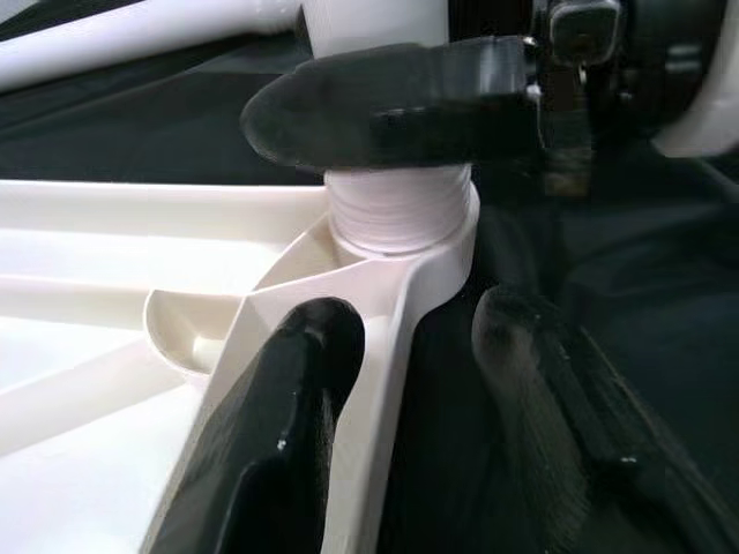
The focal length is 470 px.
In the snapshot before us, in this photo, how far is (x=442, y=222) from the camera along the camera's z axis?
0.467 feet

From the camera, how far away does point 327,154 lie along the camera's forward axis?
0.333 ft

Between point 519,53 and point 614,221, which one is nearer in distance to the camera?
point 519,53

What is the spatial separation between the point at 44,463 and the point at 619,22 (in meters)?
0.19

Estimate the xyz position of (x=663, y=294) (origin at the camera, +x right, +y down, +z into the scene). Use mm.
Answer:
(96, 6, 152)

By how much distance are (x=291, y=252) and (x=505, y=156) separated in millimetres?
83

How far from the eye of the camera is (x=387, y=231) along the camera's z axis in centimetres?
14.0

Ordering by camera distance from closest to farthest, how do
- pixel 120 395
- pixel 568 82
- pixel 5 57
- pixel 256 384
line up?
1. pixel 256 384
2. pixel 568 82
3. pixel 120 395
4. pixel 5 57

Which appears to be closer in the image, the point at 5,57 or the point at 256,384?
the point at 256,384

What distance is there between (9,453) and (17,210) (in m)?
0.12

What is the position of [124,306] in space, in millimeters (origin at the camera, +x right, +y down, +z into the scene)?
(-87, 11, 163)

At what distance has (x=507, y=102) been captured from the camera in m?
0.09

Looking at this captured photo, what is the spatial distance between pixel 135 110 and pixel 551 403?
287 mm

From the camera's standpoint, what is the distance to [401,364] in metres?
0.14

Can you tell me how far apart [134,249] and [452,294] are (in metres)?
0.14

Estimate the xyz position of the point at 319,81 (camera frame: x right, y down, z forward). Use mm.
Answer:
(-11, -40, 96)

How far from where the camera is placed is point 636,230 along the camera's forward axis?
16.8 cm

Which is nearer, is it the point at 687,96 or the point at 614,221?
the point at 687,96

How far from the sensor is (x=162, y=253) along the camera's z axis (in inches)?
7.90

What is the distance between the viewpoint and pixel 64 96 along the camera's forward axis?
29.8 cm

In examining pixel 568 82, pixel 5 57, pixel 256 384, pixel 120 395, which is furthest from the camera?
pixel 5 57

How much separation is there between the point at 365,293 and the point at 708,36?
105 millimetres

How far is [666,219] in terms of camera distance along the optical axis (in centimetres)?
16.9
